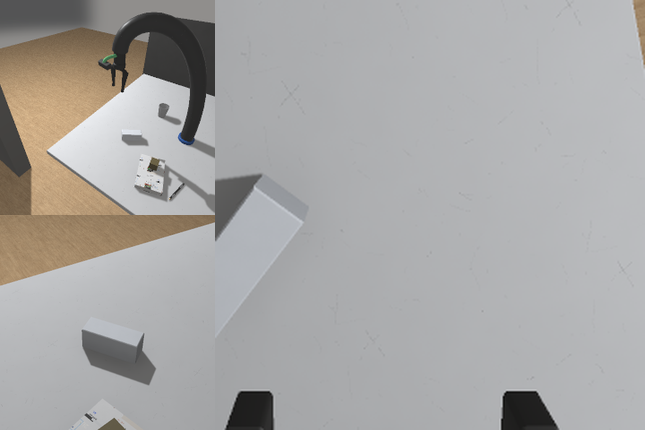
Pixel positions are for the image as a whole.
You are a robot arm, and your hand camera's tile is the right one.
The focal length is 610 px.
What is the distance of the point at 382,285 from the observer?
18.78 inches

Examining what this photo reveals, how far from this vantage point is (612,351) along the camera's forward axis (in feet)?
1.69

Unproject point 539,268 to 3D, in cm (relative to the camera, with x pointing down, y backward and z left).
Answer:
(4.3, -48.9, -8.4)

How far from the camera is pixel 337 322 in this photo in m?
0.48

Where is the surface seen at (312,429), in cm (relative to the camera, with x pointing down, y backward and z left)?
(18.2, -50.2, 9.9)

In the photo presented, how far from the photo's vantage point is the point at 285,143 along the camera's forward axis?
44.1 centimetres

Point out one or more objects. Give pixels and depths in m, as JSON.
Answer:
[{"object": "block", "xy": [238, 258], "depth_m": 0.408}]

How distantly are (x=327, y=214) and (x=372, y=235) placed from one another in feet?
0.13

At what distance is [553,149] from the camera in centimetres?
46.6

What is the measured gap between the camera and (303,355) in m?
0.48

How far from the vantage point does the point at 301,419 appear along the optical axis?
49.9 centimetres

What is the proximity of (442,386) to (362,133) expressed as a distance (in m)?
0.22

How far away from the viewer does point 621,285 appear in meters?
0.50
